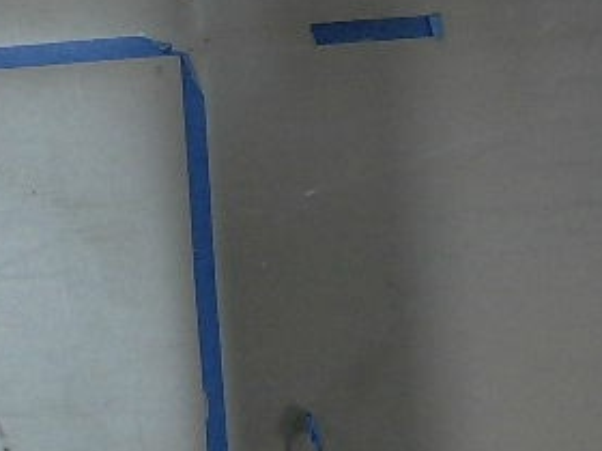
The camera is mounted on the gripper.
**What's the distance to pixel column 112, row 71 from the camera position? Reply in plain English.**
It's roughly 45.5 cm from the lens.

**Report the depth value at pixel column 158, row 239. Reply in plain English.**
I'd estimate 48.3 cm.

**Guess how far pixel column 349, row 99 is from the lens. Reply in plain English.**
Close to 47.4 cm.

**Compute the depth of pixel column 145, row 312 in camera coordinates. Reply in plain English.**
About 49.4 cm.

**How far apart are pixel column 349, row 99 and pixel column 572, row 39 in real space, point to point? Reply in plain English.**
~10.7 cm

